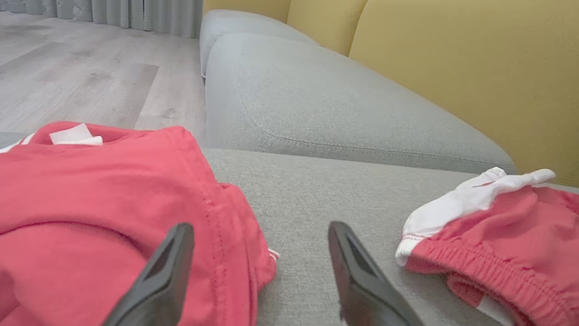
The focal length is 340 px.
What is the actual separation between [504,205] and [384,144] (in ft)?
1.11

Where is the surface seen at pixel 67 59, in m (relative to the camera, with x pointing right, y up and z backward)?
(-1.256, 0.593, -1.878)

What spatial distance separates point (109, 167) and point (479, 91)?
3.035 feet

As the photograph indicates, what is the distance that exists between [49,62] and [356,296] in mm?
2200

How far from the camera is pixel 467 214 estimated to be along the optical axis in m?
0.23

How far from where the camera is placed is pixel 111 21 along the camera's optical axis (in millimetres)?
3159

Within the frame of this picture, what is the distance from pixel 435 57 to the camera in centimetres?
106.0

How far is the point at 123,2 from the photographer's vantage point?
311.3 centimetres

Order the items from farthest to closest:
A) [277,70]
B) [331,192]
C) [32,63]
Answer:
[32,63] → [277,70] → [331,192]

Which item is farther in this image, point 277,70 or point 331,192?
point 277,70

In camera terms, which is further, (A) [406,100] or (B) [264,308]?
(A) [406,100]

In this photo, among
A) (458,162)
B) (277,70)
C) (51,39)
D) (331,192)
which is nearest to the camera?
(331,192)

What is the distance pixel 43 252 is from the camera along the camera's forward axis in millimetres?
103

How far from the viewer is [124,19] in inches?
125.13

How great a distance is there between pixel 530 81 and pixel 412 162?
1.246ft

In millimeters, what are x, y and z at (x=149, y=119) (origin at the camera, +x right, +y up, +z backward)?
(-565, 176, -1349)

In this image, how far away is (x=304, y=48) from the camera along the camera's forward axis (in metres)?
1.26

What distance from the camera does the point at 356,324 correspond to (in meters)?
0.08

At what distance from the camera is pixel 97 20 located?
3.11 m

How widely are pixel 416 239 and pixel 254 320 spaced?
11.4 centimetres

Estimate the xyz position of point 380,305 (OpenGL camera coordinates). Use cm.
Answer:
(2.1, -3.3, -7.7)

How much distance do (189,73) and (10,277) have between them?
2165 millimetres

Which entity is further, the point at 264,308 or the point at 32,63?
the point at 32,63
